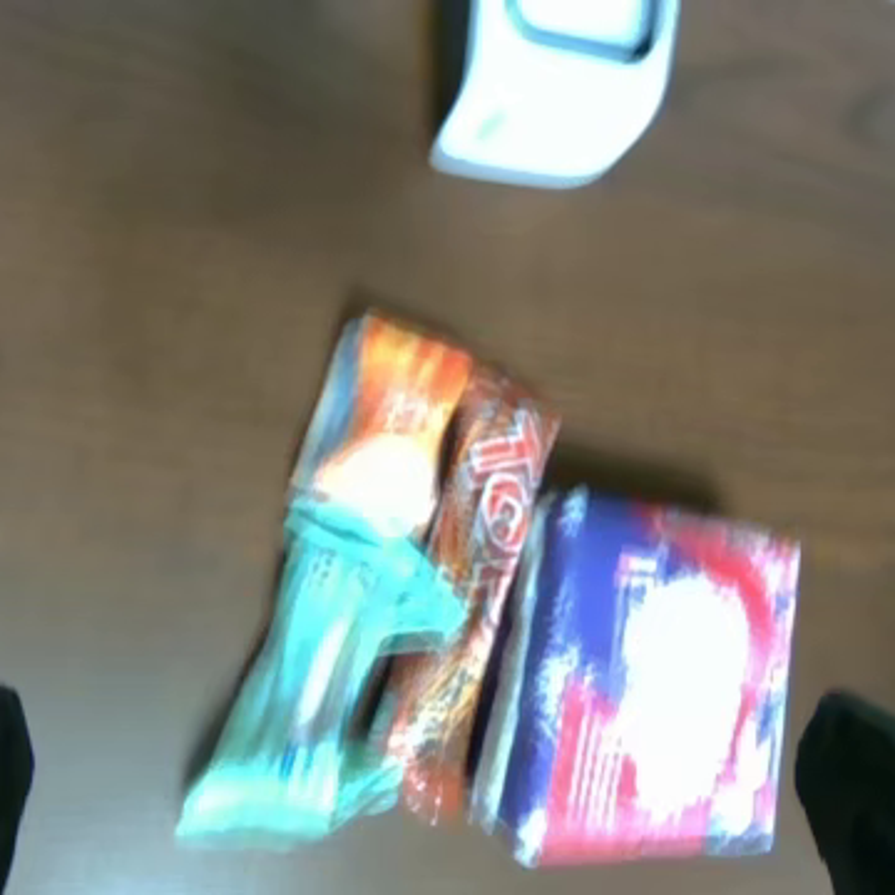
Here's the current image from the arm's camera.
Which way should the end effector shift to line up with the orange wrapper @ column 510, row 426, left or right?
right
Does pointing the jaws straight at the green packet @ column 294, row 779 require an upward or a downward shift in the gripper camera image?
down
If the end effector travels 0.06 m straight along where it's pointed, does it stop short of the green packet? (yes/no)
yes
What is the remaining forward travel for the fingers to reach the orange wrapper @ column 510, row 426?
0.248 m
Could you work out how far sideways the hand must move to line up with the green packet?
left 0.039 m
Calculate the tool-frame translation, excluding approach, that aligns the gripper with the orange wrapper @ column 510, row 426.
right 0.045 m, down 0.073 m
